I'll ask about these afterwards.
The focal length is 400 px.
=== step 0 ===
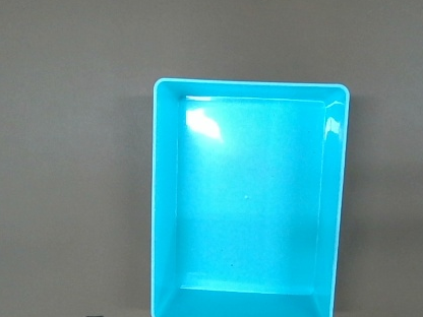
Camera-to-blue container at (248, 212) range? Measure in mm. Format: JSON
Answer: {"answer_mm": 597}
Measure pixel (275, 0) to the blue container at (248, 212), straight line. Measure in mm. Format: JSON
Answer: {"answer_mm": 313}
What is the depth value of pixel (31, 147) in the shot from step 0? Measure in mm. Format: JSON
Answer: {"answer_mm": 629}
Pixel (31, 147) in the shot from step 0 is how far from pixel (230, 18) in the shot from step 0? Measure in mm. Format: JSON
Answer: {"answer_mm": 357}
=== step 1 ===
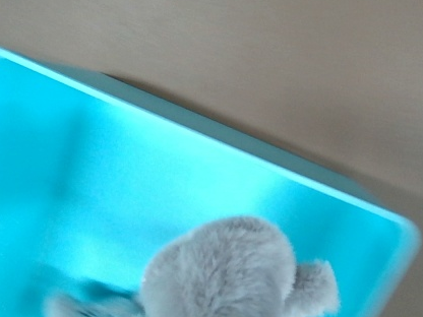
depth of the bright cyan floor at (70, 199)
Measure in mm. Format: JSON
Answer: {"answer_mm": 331}
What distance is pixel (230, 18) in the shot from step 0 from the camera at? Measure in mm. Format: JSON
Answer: {"answer_mm": 589}
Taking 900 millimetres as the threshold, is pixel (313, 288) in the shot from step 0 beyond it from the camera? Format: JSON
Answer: {"answer": false}
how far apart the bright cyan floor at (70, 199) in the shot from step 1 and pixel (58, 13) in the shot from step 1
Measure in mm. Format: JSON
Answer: {"answer_mm": 141}
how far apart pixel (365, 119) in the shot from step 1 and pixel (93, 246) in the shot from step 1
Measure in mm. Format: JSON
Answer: {"answer_mm": 240}
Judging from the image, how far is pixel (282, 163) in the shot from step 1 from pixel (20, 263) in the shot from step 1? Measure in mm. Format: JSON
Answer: {"answer_mm": 243}
